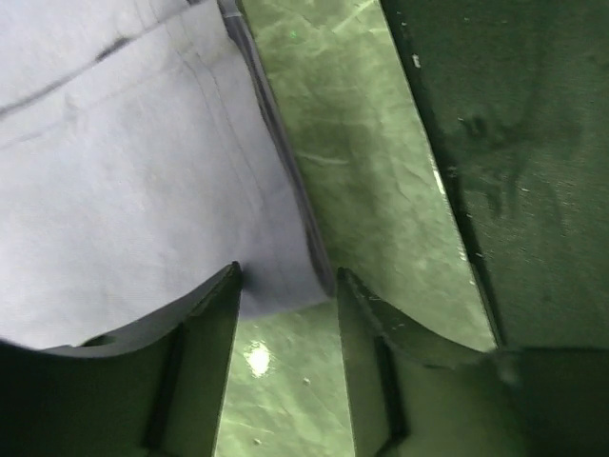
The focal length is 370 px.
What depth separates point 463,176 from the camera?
0.14 m

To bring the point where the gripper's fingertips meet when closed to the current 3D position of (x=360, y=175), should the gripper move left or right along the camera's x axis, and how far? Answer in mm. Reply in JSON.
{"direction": "right", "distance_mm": 28}

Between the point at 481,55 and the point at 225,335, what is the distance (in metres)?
0.13

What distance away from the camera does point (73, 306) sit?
18.5 cm

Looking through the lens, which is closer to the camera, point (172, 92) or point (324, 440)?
point (172, 92)

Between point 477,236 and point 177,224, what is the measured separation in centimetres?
12.3

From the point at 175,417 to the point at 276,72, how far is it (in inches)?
4.71

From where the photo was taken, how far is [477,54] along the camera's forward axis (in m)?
0.12

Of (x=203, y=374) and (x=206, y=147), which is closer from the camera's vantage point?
(x=203, y=374)

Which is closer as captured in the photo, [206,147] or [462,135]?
[462,135]

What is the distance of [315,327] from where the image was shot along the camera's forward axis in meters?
0.16

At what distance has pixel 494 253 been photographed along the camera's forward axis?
0.14m

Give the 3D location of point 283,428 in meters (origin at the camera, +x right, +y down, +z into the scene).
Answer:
(-0.009, 0.094, 0.175)

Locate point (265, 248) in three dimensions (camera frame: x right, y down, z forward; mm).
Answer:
(-16, 8, 156)

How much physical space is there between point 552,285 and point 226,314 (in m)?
0.12

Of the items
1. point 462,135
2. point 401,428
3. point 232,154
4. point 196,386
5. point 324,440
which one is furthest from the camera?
point 324,440

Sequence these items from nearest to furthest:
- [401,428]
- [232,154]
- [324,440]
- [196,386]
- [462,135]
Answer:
[401,428] < [196,386] < [462,135] < [232,154] < [324,440]

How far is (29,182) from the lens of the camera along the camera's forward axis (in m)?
0.17

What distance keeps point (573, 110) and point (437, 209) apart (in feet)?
0.17

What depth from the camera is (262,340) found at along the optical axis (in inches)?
6.59

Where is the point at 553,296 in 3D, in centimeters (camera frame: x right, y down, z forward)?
(9.3, 2.4, 13.6)

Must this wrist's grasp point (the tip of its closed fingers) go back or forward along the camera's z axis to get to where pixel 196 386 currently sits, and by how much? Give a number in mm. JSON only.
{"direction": "back", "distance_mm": 56}

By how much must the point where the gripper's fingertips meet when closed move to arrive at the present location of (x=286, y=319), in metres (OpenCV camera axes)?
(-0.001, 0.021, 0.013)

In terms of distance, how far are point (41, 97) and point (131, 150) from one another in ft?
0.16

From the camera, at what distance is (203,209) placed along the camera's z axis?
0.523ft

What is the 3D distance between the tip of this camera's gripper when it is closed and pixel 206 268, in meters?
0.04

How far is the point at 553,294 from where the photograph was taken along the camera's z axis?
0.14 meters
